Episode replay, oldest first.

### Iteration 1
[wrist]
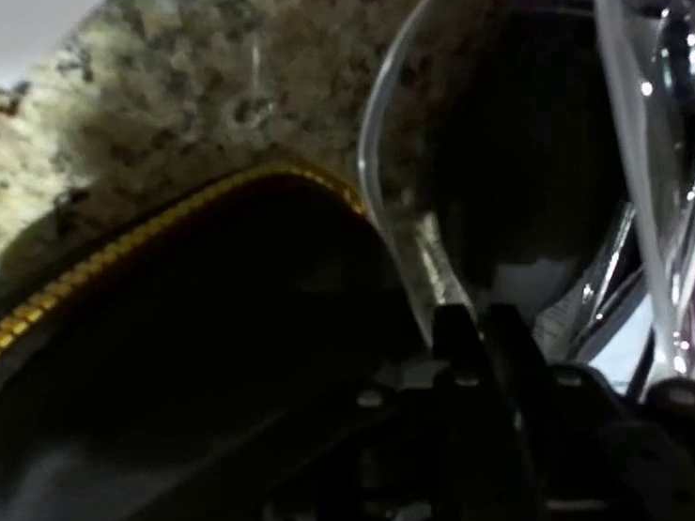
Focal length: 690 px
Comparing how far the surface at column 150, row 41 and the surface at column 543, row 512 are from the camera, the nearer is the surface at column 543, row 512.
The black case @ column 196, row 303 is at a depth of 14.7 centimetres.
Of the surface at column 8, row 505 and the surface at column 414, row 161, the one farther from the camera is the surface at column 414, row 161.

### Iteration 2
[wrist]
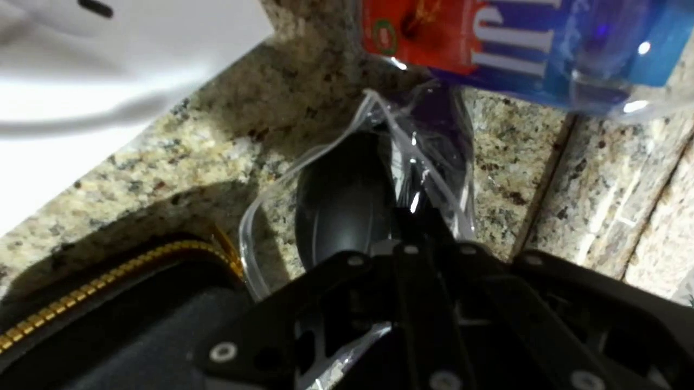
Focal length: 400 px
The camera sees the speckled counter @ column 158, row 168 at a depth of 17.1 centimetres.

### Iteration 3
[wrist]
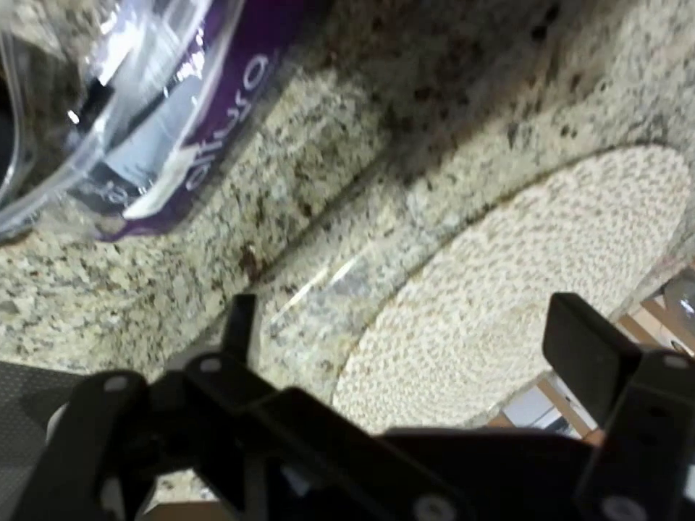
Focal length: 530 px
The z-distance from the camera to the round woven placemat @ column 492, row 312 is 45.3 centimetres.

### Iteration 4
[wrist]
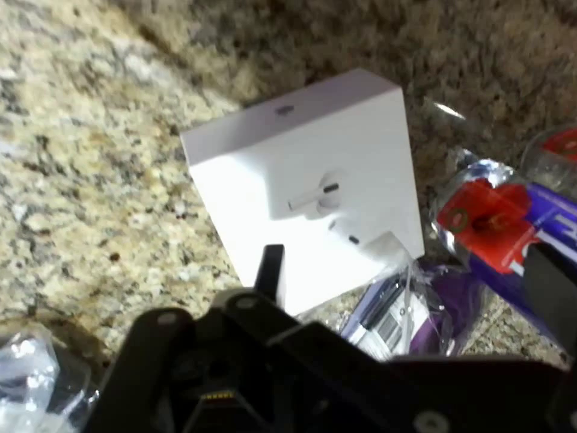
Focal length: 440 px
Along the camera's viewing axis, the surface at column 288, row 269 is 22.2 centimetres out.
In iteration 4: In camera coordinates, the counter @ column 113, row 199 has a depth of 22.7 centimetres.
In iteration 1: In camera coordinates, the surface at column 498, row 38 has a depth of 20.3 centimetres.
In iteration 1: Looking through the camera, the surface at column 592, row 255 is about 18.8 centimetres away.
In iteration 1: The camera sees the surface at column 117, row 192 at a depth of 16.8 centimetres.
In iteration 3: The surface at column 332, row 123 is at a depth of 35.5 centimetres.
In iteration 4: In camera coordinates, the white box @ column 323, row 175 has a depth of 20.4 centimetres.
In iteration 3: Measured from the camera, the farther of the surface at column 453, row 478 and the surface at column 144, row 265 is the surface at column 144, row 265.
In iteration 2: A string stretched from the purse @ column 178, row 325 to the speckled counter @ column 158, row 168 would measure 6.7 centimetres.
